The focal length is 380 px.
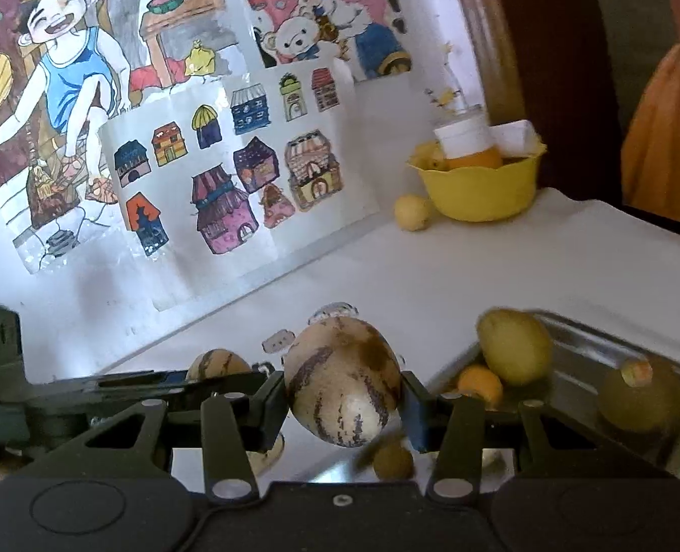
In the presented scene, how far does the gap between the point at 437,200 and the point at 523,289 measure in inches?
8.17

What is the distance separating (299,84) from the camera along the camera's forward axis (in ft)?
1.547

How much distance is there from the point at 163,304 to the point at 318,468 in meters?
0.323

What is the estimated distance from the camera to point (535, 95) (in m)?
0.527

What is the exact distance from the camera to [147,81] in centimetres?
37.4

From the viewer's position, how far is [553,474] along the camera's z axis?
0.172ft

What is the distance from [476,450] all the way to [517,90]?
61.0 cm

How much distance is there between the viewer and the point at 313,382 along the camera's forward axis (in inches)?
4.64

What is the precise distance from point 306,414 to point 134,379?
0.172 meters

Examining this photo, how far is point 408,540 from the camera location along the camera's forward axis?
4.3cm

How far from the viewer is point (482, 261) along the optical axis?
0.448 metres

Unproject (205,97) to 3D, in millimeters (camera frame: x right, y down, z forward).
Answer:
(-166, -223, 412)

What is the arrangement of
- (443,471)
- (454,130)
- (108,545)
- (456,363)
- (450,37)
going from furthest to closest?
1. (450,37)
2. (454,130)
3. (456,363)
4. (443,471)
5. (108,545)

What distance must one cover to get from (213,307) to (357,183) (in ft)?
0.924

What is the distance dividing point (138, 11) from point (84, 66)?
9.5 cm

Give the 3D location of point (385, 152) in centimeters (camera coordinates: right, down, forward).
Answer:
(7.3, -19.8, 58.0)

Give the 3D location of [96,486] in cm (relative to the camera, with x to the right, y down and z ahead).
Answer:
(-4.1, 3.5, 4.6)

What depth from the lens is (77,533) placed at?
0.112 feet

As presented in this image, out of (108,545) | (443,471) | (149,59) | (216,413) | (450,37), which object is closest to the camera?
(108,545)

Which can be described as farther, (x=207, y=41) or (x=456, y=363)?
(x=207, y=41)

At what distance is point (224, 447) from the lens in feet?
0.224

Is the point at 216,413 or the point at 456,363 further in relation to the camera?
the point at 456,363

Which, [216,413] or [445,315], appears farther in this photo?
[445,315]
